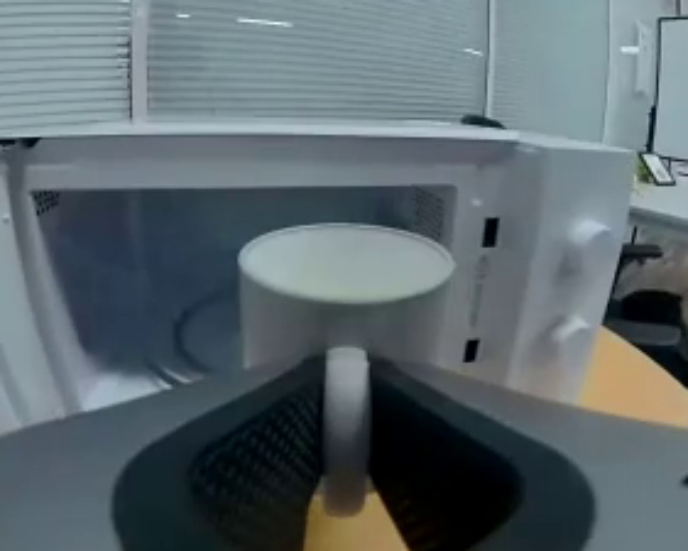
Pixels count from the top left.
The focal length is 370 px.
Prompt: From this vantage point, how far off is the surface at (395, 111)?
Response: 94.9 cm

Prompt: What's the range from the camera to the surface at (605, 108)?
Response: 162.4 cm

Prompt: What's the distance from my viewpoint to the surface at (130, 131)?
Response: 18.3 cm

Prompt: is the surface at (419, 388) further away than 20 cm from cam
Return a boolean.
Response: false

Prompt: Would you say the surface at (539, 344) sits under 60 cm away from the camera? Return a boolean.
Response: true

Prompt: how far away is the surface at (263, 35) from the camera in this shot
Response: 69.3 cm

